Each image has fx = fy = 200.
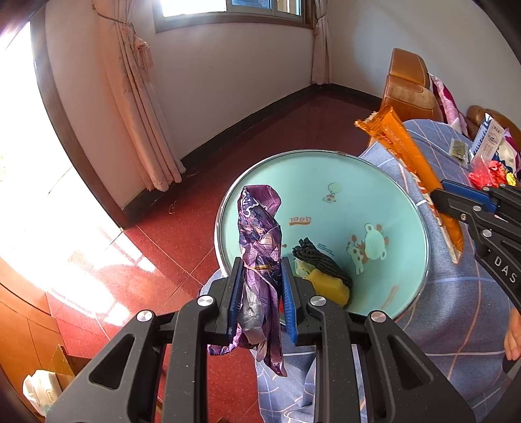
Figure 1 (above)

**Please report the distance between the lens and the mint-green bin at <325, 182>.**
Around 273 millimeters.

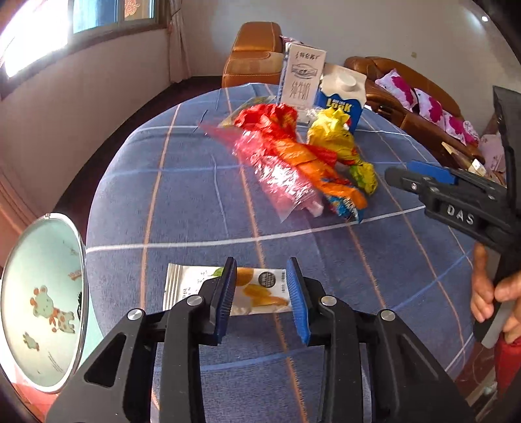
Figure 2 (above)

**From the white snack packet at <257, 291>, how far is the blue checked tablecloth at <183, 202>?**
Around 105 millimeters.

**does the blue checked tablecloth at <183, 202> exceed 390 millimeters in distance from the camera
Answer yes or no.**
No.

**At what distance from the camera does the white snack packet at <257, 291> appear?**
Around 122 millimeters.

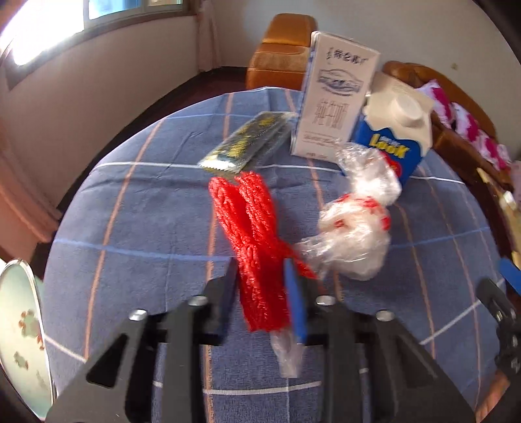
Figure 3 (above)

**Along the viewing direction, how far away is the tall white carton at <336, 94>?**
Around 142 millimeters.

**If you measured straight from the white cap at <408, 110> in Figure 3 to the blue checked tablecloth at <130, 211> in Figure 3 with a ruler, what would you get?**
Around 249 millimeters.

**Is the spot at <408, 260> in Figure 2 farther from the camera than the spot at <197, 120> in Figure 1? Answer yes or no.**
No.

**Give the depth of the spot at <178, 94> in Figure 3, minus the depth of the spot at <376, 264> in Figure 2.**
1416 millimeters.

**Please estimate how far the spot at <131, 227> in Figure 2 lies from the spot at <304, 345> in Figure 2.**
Around 162 millimeters.

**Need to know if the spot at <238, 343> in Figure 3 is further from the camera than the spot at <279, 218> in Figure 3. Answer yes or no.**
No.

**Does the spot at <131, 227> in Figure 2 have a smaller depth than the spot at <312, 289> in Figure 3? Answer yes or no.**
No.

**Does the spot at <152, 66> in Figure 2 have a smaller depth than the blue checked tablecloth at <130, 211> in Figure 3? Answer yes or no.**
No.

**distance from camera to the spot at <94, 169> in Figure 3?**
Around 164 millimeters.

